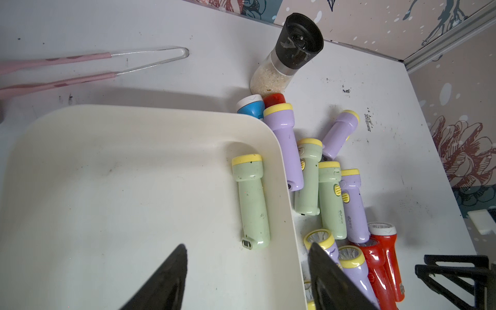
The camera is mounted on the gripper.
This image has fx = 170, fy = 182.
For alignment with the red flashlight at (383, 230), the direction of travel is right.
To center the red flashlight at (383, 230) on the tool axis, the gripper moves 243 mm to the right and 169 mm down.
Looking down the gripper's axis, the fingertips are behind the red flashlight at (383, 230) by 153 mm.
